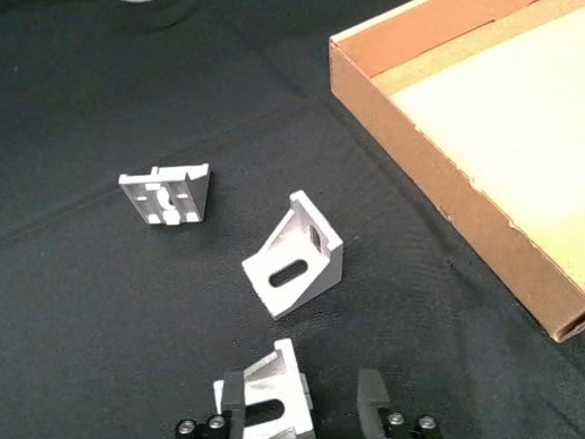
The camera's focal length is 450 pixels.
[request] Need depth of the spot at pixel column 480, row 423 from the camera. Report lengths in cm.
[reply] approx. 18.9 cm
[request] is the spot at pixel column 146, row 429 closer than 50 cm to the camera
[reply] yes
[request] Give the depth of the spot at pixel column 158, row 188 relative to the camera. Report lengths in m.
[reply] approx. 0.225 m
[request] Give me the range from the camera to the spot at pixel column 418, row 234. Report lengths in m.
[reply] approx. 0.241 m
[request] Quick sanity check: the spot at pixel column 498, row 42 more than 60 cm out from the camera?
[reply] no
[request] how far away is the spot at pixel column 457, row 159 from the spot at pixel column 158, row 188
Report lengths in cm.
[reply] approx. 16.9 cm
